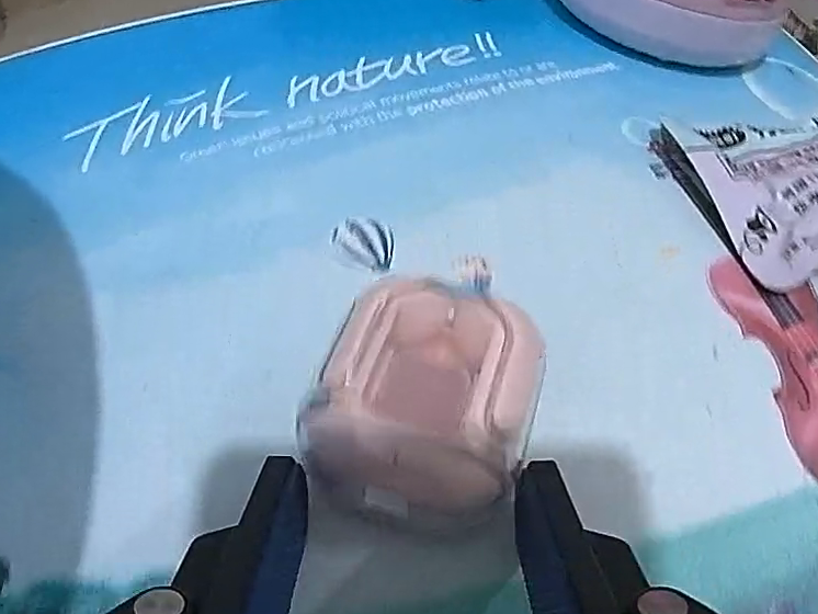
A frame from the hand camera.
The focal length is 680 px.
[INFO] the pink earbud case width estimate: 3.9 centimeters
